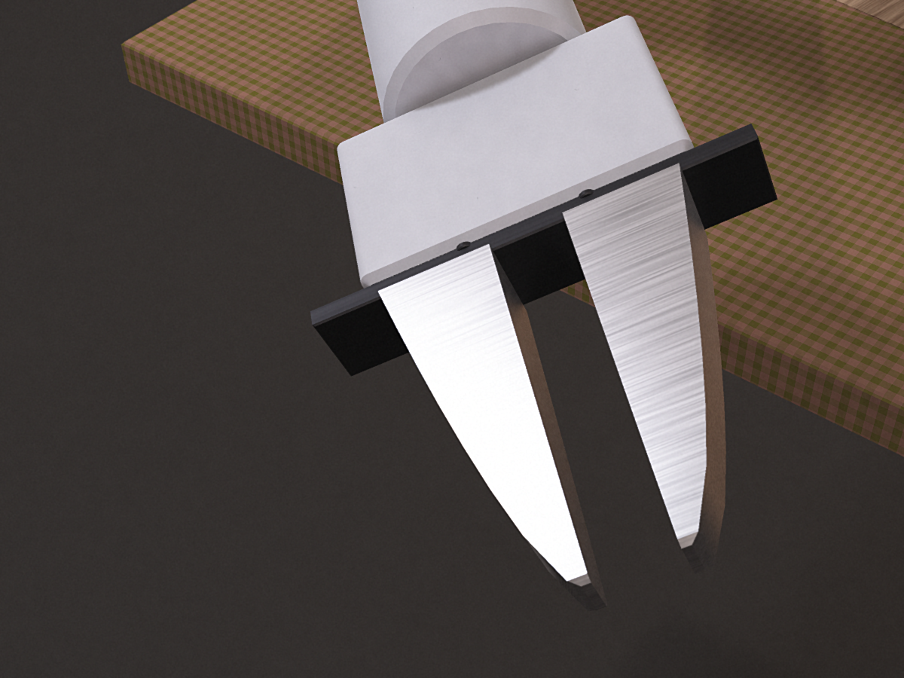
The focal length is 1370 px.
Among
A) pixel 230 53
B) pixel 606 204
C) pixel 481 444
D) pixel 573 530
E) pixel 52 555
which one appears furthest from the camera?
pixel 52 555

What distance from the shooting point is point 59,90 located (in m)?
2.040

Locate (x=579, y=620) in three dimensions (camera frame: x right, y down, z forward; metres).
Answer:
(0.125, 0.275, 1.338)

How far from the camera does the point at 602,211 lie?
33.7 centimetres

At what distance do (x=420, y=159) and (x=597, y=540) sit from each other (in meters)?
1.074

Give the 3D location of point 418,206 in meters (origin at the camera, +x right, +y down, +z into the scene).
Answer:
(-0.009, -0.035, 0.365)

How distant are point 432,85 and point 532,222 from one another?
0.065m

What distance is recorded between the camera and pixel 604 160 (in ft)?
1.142

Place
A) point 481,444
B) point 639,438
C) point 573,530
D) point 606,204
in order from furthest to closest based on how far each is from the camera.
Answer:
point 639,438 → point 606,204 → point 481,444 → point 573,530

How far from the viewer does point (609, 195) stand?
339 mm

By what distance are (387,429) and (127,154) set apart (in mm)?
653

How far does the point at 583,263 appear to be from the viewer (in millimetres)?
330

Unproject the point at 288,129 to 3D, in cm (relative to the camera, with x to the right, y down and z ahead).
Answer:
(-8.9, -11.4, 74.4)

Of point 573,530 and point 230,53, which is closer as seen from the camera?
point 573,530

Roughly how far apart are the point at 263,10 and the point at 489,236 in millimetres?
518

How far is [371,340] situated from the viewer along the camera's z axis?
14.30 inches

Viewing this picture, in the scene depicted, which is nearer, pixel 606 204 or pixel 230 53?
pixel 606 204

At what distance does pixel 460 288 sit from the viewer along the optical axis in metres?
0.341

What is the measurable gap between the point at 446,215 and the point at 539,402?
6.5 cm

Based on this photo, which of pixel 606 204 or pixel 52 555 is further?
pixel 52 555

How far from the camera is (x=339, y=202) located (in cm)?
182.8

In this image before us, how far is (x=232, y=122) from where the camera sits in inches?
30.51

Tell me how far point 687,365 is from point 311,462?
3.989ft
